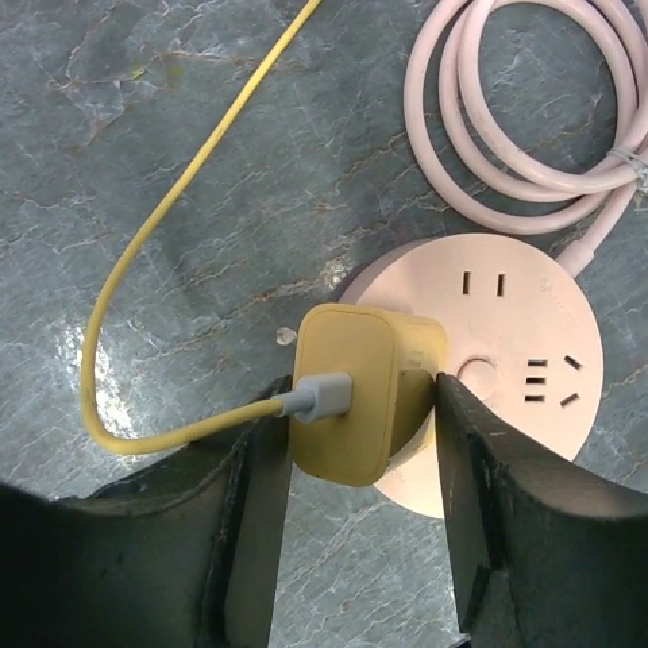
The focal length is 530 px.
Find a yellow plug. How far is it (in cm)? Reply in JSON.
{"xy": [392, 351], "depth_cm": 10.6}
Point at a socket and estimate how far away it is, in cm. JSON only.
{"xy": [517, 320], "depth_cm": 18.3}
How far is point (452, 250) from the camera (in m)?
0.175
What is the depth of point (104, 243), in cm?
17.7
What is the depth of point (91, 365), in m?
0.175
